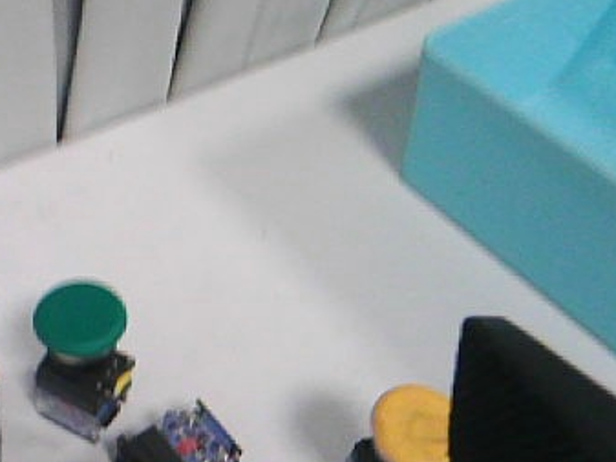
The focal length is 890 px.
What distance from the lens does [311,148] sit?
0.574 m

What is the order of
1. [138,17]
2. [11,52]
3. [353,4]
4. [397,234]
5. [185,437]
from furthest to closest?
1. [353,4]
2. [397,234]
3. [138,17]
4. [11,52]
5. [185,437]

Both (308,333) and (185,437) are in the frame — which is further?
(308,333)

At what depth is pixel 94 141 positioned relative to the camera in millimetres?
543

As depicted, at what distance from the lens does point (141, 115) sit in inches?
22.15

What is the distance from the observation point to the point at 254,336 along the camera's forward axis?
47.6cm

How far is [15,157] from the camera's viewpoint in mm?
511

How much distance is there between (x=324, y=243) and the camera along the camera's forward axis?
0.526 m

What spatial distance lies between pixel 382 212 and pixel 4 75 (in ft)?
0.767

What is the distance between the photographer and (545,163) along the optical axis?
464 mm

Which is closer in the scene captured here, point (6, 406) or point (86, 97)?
point (6, 406)

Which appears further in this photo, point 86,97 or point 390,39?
point 390,39

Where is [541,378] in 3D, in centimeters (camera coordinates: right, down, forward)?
(2.6, 1.6, 10.2)

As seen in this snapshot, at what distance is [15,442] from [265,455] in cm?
11.8

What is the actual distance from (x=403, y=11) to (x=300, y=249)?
0.810 ft

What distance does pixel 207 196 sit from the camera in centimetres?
53.5

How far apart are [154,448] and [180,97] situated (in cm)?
26.7

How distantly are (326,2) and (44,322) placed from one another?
324 mm

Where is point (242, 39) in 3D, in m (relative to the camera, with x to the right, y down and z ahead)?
(-0.042, -0.123, 0.571)

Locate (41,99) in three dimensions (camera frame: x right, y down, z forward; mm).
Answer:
(-146, -72, 482)

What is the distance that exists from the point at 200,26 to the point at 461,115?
6.45 inches

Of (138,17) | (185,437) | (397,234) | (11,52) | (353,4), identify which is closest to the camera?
(185,437)

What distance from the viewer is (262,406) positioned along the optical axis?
44.8cm
